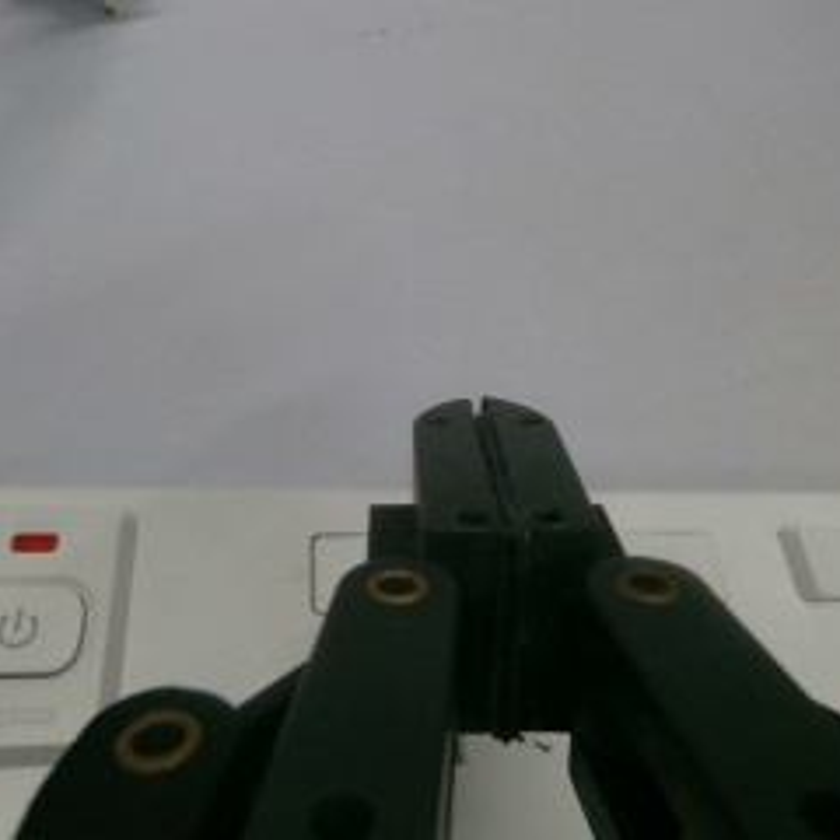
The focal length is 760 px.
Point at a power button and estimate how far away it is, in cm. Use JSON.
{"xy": [19, 621], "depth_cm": 11.1}
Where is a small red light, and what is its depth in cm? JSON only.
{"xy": [29, 544], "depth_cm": 11.8}
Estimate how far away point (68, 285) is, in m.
0.177
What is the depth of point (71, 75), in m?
0.213
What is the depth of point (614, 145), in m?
0.236
